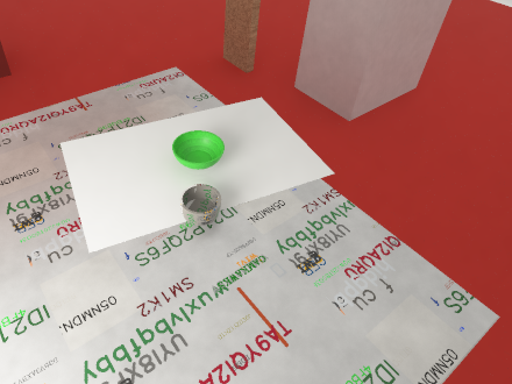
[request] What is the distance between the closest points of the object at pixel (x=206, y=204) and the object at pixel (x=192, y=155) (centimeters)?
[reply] 5
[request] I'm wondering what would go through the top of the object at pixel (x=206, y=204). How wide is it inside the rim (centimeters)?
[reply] 7
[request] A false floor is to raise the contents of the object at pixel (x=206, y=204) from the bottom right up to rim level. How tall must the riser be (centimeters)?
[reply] 3
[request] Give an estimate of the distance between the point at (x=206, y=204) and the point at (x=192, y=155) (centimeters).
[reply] 14
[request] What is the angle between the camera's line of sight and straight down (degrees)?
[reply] 45
